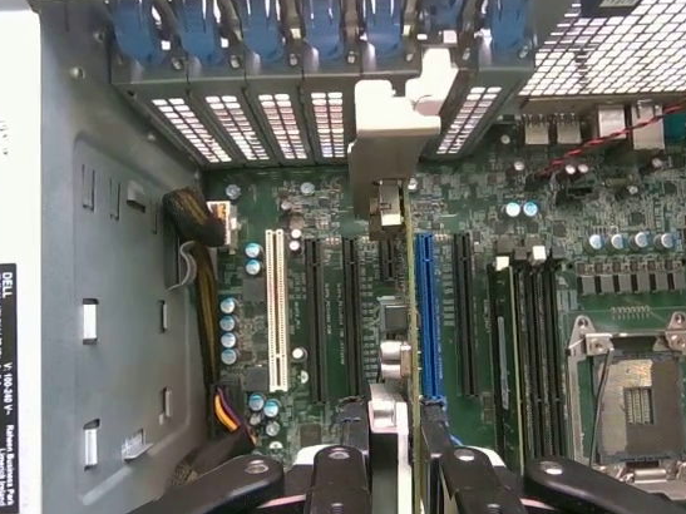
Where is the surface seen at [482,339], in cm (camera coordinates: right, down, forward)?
(7.6, 4.5, 26.7)

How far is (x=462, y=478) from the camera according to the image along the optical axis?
97 millimetres

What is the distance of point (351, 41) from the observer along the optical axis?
0.560 ft

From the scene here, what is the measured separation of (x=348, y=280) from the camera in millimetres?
269

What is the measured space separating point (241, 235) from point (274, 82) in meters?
0.115

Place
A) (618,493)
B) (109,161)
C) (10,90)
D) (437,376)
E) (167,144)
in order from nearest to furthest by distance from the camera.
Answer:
1. (618,493)
2. (10,90)
3. (109,161)
4. (167,144)
5. (437,376)

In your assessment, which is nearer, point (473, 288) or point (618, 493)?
point (618, 493)

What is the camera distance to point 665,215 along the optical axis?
27.3 centimetres

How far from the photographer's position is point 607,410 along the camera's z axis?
26.1 cm

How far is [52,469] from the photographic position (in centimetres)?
13.2

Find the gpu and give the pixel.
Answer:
(403, 329)

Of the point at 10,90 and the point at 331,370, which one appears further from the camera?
the point at 331,370

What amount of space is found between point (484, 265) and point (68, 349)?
205mm

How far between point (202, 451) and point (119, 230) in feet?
0.319

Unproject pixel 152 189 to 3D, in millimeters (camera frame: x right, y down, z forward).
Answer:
(-80, -28, 211)

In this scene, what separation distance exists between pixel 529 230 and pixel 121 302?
21.0cm

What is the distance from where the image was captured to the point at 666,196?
10.81 inches

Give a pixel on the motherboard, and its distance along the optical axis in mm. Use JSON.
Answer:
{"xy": [564, 265], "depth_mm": 271}

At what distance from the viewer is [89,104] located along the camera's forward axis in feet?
0.533
